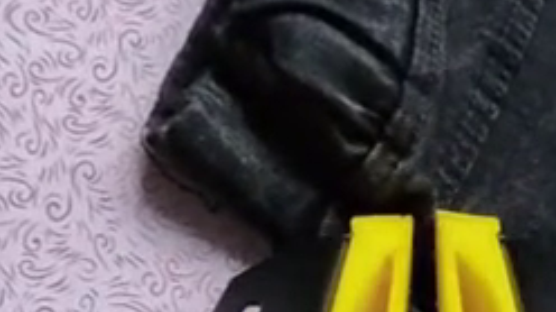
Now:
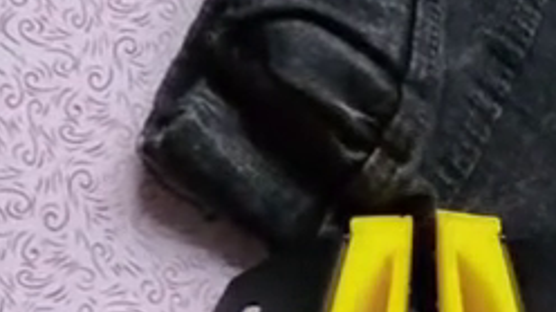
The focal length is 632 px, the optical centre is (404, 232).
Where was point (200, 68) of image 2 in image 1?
[205, 61]
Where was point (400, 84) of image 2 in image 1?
[402, 79]
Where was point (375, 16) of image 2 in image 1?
[378, 13]
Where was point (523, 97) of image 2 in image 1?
[520, 97]
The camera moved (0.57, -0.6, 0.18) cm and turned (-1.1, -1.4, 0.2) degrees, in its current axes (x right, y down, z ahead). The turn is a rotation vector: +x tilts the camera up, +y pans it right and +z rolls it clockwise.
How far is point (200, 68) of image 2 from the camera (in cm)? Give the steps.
Match in image 1: (205, 61)
Lens distortion: too large to triangulate
Depth by eye: about 19.1 cm
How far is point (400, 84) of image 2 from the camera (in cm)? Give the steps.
Match in image 1: (402, 79)
Lens distortion: small
Corrected for the turn = (402, 79) rotated by (1.1, 1.4, -0.2) degrees = (417, 66)
Disparity in y = 66 - 84 = -18 px
Pixels from centre = 66 - 232 = -166 px
Depth = (focal length * move down - pixels from centre * move ahead) / disparity = (632 * (-0.6) - (-166) * 0.18) / (-18) = (-379.2 - (-29.88)) / (-18) = -349.32 / (-18) = 19.4 cm
